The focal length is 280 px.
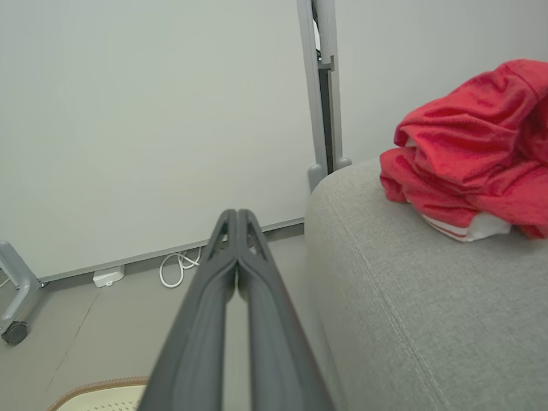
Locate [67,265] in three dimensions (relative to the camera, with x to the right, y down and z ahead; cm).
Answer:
(-65.6, 19.3, 80.7)

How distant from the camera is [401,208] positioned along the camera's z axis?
355mm

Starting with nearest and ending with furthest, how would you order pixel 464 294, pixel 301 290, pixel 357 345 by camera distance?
pixel 464 294, pixel 357 345, pixel 301 290

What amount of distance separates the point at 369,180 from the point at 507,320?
0.827 feet

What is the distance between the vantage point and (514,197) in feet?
0.805

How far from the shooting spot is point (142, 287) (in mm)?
822

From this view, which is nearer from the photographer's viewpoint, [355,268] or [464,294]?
[464,294]

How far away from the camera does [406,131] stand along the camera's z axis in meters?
0.299

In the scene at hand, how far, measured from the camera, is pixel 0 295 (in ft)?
2.906

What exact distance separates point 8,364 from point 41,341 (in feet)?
0.290

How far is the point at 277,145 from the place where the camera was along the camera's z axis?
73.6 centimetres

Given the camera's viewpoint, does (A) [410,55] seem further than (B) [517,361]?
Yes

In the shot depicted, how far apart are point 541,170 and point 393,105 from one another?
538mm

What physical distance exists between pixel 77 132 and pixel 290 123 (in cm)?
53.0

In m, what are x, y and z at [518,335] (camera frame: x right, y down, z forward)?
(0.170, 0.091, 0.208)

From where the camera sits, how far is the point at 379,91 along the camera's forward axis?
0.709 meters

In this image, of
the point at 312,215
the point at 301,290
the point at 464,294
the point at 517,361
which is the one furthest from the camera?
the point at 301,290

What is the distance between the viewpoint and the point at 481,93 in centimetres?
26.9

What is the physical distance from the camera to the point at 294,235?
0.931 meters

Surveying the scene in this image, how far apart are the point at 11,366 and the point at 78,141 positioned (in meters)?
0.621

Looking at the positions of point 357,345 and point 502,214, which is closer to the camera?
point 502,214

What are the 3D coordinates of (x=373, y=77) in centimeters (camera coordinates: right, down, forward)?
(23.4, -30.3, 69.1)

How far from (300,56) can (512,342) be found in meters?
0.624
